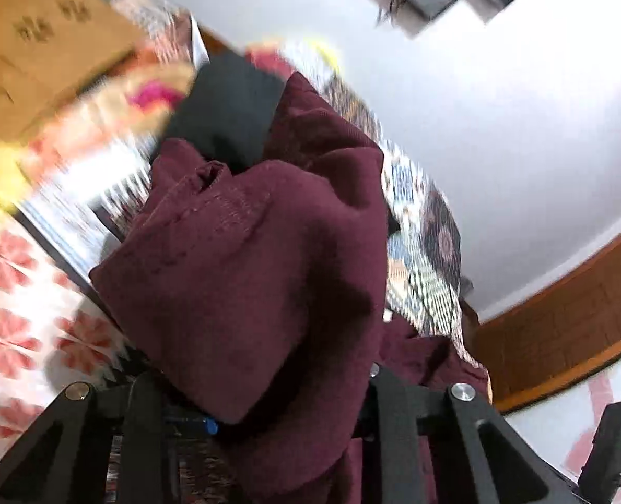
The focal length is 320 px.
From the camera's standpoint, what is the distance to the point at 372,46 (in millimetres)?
1172

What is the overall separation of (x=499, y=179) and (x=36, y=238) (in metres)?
1.869

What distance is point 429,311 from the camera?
53.6 cm

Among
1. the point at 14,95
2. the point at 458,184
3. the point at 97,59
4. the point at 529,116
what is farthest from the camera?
the point at 458,184

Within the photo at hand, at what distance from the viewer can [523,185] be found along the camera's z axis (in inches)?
59.15

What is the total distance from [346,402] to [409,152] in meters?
1.609

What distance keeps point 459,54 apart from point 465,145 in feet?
1.527

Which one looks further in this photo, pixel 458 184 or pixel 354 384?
pixel 458 184

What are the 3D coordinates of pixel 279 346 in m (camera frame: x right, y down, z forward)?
(-0.007, 0.024, 0.078)

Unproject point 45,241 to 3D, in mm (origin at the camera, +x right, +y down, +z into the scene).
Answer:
(-167, -3, 153)

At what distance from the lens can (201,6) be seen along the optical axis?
1085mm

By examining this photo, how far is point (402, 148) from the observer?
149.9 cm

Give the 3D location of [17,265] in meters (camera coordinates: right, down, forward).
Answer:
(-0.177, 0.013, 0.134)

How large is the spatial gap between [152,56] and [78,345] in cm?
74.2

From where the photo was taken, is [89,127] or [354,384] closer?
[354,384]

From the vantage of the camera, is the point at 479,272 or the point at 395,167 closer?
the point at 395,167

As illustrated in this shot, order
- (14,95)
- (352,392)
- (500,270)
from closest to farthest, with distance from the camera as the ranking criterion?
1. (352,392)
2. (14,95)
3. (500,270)

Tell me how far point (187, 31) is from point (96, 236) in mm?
779

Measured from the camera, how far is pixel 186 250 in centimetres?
7.5

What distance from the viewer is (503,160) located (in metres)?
1.432

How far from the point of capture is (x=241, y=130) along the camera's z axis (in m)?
0.253

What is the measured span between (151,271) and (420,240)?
69.6 cm

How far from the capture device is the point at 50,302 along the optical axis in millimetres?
145
